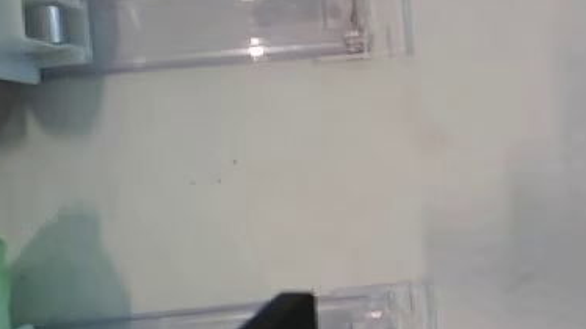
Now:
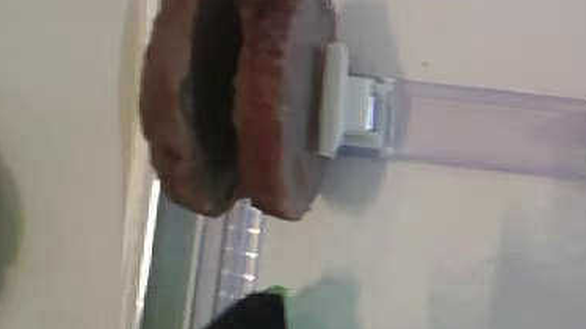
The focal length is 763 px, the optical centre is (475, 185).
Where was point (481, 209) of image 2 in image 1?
[216, 107]
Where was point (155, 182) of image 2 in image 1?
out of view
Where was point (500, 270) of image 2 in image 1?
[249, 168]
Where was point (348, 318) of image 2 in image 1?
[96, 250]
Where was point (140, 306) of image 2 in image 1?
out of view
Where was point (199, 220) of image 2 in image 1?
out of view
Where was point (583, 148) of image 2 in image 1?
[313, 21]
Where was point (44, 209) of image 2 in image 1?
out of view
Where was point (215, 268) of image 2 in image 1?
out of view
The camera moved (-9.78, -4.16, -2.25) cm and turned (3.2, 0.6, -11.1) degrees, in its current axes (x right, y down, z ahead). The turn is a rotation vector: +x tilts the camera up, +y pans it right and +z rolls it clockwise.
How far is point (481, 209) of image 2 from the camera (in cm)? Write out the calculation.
Same point in image 1: (216, 107)
Lens distortion: small
Without the rotation = (216, 107) rotated by (-3.2, -0.6, 11.1) degrees = (224, 100)
Shift in x = 224 - 481 = -257 px
Pixels from centre = 224 - 475 = -251 px
Depth = (focal length · move right - pixels from centre · move ahead) / shift = (763 · (-9.78) - (-251) · (-2.25)) / (-257) = (-7462.14 - 564.75) / (-257) = -8026.89 / (-257) = 31.2 cm
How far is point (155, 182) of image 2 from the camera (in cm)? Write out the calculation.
Same point in image 1: out of view, so can't triangulate
Depth by eye ≈ 31.0 cm
